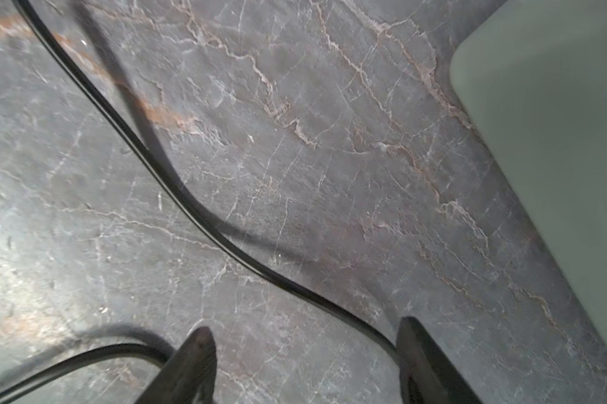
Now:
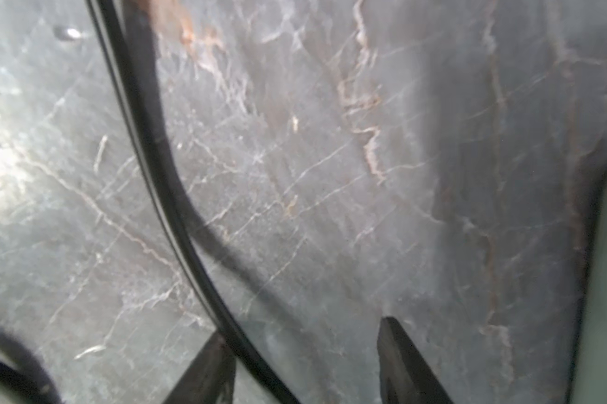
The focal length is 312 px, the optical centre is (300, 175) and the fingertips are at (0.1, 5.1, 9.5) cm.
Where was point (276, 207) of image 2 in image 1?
[263, 188]
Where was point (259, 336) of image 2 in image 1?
[291, 274]
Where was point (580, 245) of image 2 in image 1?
[469, 124]
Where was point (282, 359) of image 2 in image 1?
[313, 285]
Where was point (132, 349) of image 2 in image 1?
[218, 314]
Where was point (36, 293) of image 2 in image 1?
[154, 297]
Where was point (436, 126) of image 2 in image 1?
[329, 101]
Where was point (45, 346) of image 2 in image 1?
[169, 331]
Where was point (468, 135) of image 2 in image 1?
[351, 97]
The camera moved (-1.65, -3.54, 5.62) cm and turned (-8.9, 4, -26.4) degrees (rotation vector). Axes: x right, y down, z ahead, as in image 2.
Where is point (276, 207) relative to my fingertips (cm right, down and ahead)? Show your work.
Match in image 1: (263, 188)
Lens distortion: small
Corrected for the turn = (263, 188) rotated by (8.9, -4, 26.4) degrees = (250, 118)
Parallax in y = 118 - 207 = -89 px
Pixels from centre = 118 - 175 = -57 px
Depth = (focal length * move down - pixels from centre * move ahead) / parallax = (312 * (-3.54) - (-57) * 5.62) / (-89) = (-1104.48 - (-320.34)) / (-89) = -784.14 / (-89) = 8.8 cm
Right of the camera = (x - centre x) * depth / focal length = (276 - 300) * 8.8 / 312 = -0.7 cm
Down from the camera = (y - centre y) * depth / focal length = (207 - 175) * 8.8 / 312 = 0.9 cm
From the fingertips = (right, down, depth) - fingertips = (-0.7, 0.9, 8.8) - (0.1, 5.1, 9.5) = (-0.8, -4.2, -0.7) cm
Between the fingers? no
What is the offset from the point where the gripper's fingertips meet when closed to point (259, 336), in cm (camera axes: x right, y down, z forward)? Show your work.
Match in image 1: (291, 274)
Lens distortion: small
Corrected for the turn = (291, 274) rotated by (8.9, -4, 26.4) degrees = (239, 206)
Parallax in y = 206 - 336 = -130 px
Pixels from centre = 206 - 175 = 31 px
Depth = (focal length * move down - pixels from centre * move ahead) / parallax = (312 * (-3.54) - 31 * 5.62) / (-130) = (-1104.48 - 174.22) / (-130) = -1278.7 / (-130) = 9.8 cm
Right of the camera: about -1.3 cm
Down from the camera: about 4.7 cm
From the fingertips = (right, down, depth) - fingertips = (-1.3, 4.7, 9.8) - (0.1, 5.1, 9.5) = (-1.4, -0.4, 0.3) cm
Between the fingers? yes
